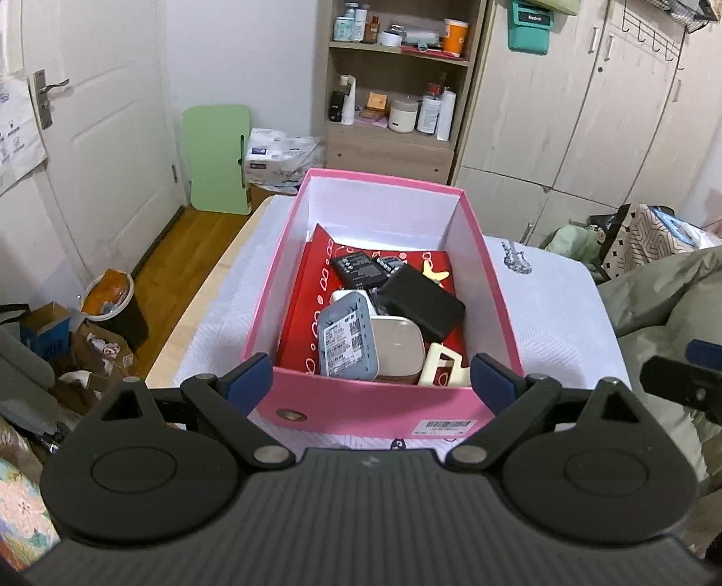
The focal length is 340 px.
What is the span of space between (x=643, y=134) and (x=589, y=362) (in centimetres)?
116.4

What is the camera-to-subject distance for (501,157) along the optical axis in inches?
43.55

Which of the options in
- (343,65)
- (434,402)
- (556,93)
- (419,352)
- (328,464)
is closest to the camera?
(328,464)

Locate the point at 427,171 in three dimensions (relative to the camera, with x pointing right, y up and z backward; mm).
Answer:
(213, 413, -1210)

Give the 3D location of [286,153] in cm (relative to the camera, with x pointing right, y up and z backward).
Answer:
(-35.3, 54.1, -131.9)

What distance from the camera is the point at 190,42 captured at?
1106 millimetres

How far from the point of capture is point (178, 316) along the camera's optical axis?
122.5 cm

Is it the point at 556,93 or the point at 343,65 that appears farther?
the point at 343,65

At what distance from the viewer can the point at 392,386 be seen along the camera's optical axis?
218 mm

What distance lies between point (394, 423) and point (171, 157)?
1.728 meters

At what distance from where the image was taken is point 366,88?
46.97 inches

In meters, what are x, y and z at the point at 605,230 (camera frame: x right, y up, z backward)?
(0.962, 0.210, -1.124)

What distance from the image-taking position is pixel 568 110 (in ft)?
3.064

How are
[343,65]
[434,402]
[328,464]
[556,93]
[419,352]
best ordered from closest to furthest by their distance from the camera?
[328,464] → [434,402] → [419,352] → [556,93] → [343,65]

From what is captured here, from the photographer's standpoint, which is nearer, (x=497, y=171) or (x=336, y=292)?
(x=336, y=292)

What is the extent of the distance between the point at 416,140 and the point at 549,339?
95.5 cm

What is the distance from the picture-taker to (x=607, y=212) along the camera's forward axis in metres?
1.173

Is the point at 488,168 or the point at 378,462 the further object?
the point at 488,168

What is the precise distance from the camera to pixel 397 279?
1.284 feet

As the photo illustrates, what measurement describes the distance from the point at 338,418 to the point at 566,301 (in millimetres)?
416

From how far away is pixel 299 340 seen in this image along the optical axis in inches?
13.33

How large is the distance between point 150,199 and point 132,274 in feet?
1.214

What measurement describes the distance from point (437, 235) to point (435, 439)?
11.52 inches
